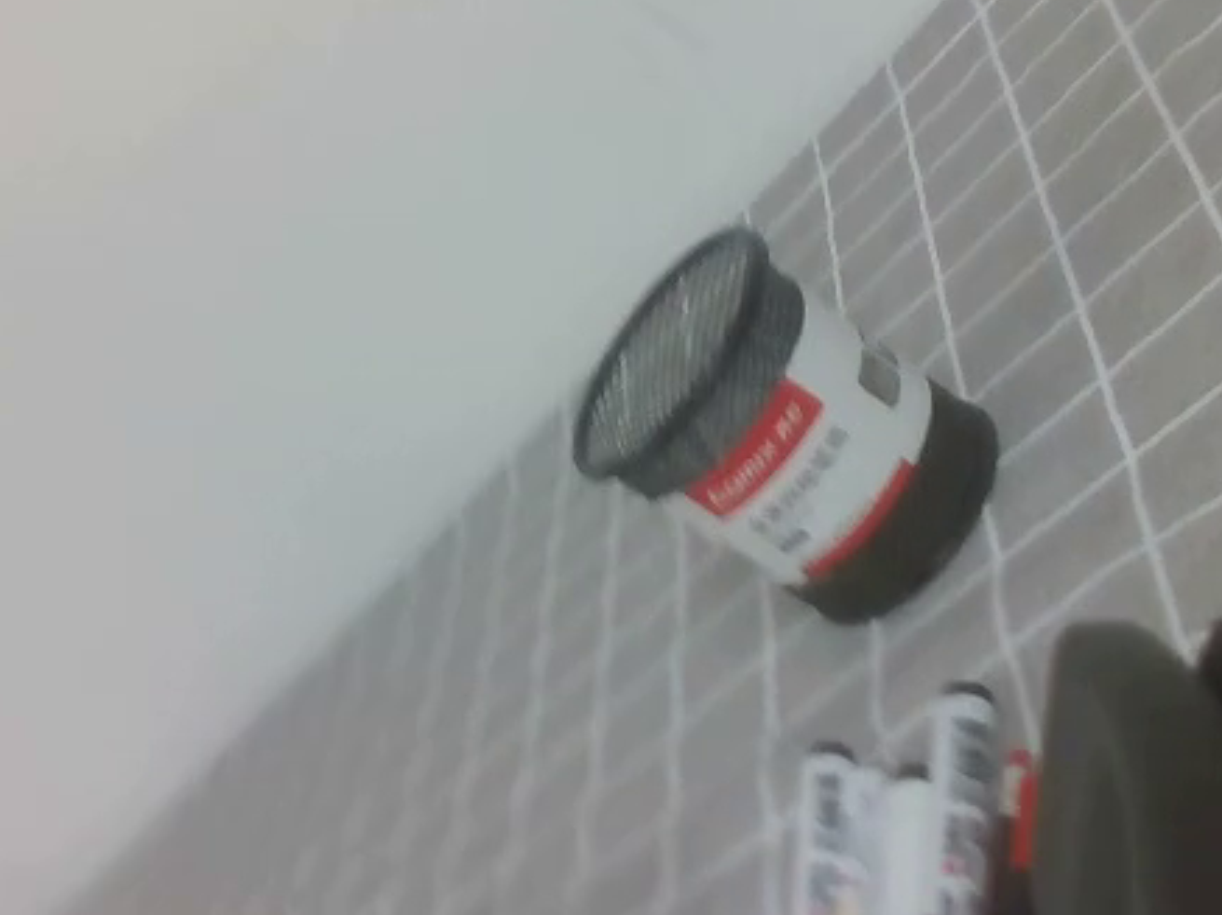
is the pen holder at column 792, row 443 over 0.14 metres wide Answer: No.
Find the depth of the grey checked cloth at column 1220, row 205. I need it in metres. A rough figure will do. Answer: Around 0.48 metres.
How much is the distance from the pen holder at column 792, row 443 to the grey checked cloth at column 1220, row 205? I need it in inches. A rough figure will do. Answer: About 5 inches, straight-line.
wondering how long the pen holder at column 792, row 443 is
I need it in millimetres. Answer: I'd guess 126 millimetres.
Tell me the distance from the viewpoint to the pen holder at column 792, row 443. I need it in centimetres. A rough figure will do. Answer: Somewhere near 48 centimetres.
